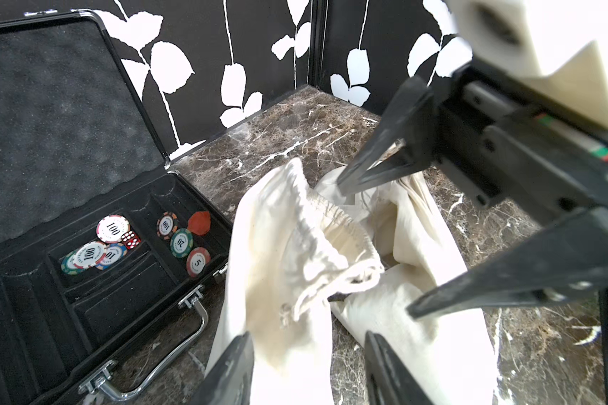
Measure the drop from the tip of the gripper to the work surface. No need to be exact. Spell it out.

twenty-two centimetres

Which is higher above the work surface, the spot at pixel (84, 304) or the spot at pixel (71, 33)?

the spot at pixel (71, 33)

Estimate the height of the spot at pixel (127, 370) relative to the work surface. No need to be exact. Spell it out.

zero centimetres

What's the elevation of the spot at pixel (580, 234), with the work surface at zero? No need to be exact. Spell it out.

twenty-six centimetres

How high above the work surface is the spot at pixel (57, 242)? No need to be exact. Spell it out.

three centimetres

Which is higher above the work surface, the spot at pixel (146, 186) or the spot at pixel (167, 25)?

the spot at pixel (167, 25)

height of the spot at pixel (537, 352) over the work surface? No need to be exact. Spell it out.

zero centimetres

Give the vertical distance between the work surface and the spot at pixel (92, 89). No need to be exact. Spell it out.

seventeen centimetres

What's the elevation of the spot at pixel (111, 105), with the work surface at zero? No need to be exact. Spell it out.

fifteen centimetres

